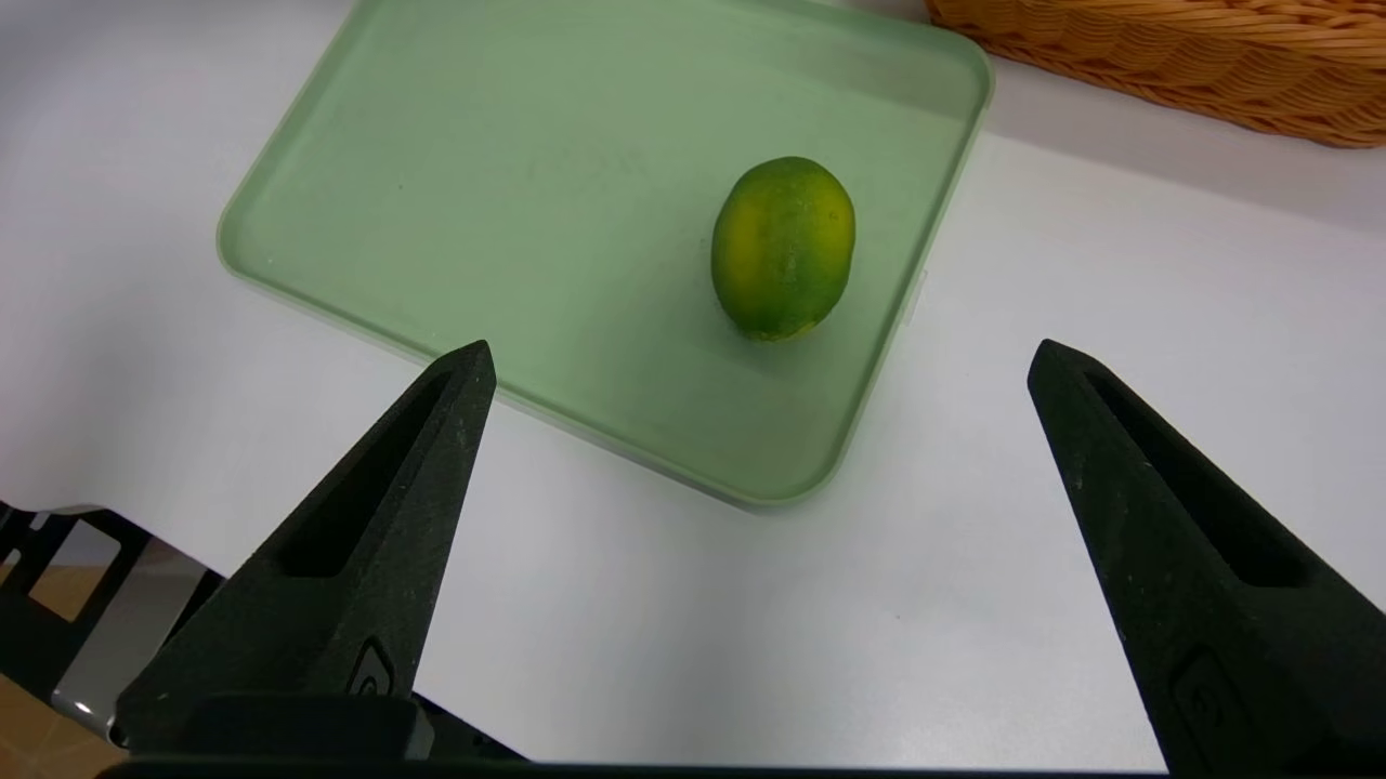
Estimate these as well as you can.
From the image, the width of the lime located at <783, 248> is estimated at 6 centimetres.
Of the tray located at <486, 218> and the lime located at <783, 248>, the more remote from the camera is the tray.
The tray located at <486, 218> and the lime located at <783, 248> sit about 19 centimetres from each other.
